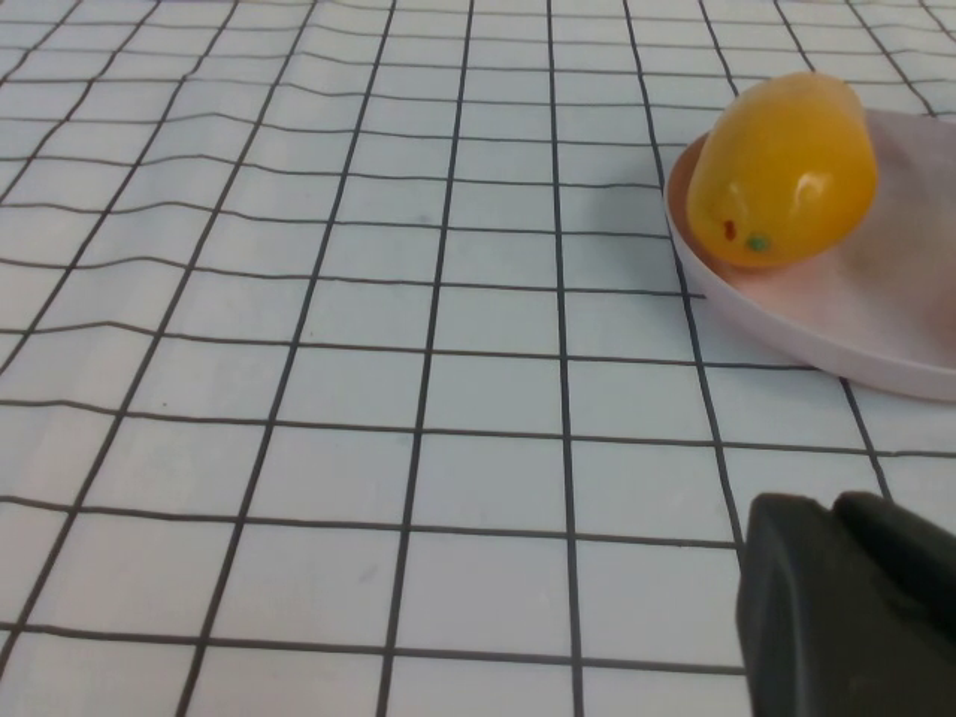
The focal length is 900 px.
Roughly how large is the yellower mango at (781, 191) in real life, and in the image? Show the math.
Physical span ~ 6.7 cm
Edges: (753, 87), (800, 260)
Span in pixels = sqrt((800 - 753)**2 + (260 - 87)**2) = 179 px
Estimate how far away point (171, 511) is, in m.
0.260
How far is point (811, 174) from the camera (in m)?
0.302
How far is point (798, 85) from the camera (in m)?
0.325
